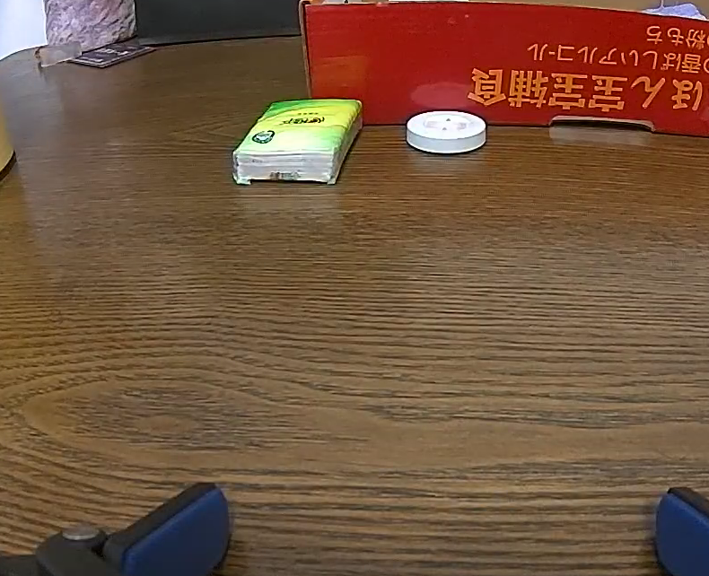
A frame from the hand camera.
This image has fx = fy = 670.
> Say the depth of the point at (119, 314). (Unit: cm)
23.3 cm
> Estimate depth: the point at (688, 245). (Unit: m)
0.246 m
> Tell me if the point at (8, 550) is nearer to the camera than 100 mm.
no
